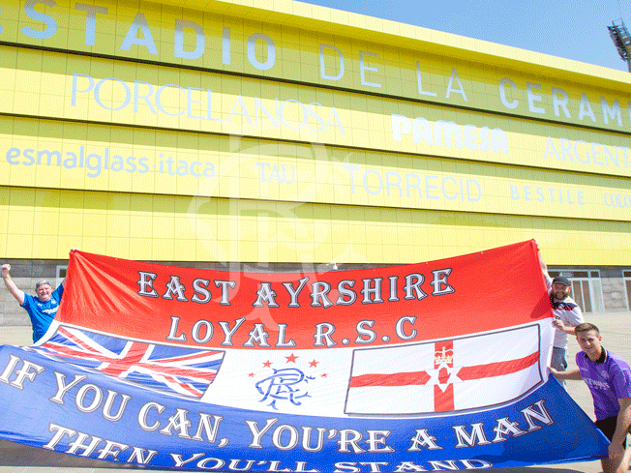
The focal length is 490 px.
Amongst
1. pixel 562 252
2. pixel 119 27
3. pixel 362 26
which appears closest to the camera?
pixel 119 27

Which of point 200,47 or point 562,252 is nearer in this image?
point 200,47

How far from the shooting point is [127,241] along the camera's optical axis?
25.4 m

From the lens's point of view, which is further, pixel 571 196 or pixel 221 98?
pixel 571 196

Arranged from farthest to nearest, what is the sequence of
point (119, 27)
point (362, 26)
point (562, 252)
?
point (562, 252) → point (362, 26) → point (119, 27)

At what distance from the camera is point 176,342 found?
6.32 m

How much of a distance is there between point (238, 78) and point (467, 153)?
52.8 ft

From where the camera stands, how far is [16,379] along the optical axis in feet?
16.1

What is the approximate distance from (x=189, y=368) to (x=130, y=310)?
134 centimetres

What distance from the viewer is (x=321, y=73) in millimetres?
30357

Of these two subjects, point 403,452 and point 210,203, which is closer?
point 403,452

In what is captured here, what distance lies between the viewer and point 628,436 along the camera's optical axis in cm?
510

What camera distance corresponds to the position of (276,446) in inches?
191

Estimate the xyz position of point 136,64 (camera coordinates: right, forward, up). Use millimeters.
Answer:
(-9854, 26055, 9496)

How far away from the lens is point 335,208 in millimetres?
30040

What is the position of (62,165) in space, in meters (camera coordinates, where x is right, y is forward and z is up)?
(-13.05, 24.19, 3.64)

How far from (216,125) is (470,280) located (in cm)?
2332

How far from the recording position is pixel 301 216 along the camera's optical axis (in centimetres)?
2901

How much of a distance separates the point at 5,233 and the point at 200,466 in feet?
78.7

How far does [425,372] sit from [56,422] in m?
3.93

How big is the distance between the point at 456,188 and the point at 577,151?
438 inches

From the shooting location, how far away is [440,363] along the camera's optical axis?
18.8 feet

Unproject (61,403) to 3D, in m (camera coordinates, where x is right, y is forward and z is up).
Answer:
(-2.60, 4.85, -1.71)
